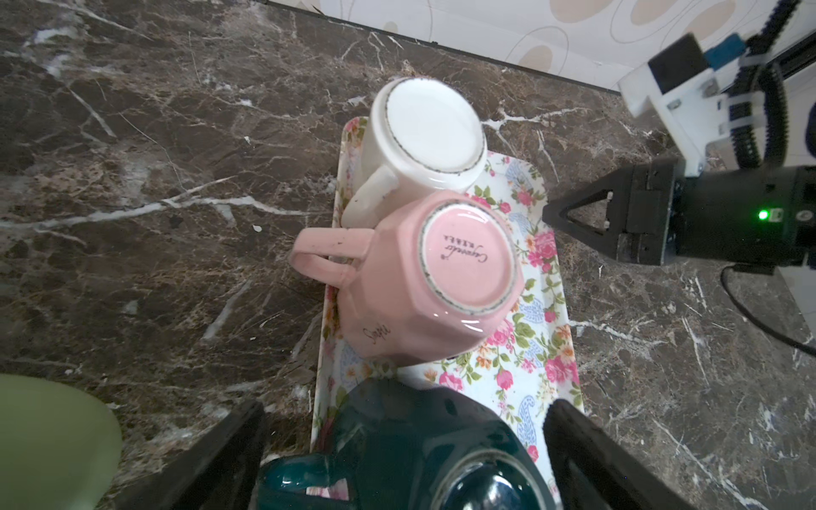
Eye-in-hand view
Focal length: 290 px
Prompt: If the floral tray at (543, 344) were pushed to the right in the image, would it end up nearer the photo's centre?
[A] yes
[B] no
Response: B

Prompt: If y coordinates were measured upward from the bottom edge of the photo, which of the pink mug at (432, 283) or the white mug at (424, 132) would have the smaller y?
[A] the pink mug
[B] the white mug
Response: A

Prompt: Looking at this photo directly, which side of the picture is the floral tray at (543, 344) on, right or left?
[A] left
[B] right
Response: B

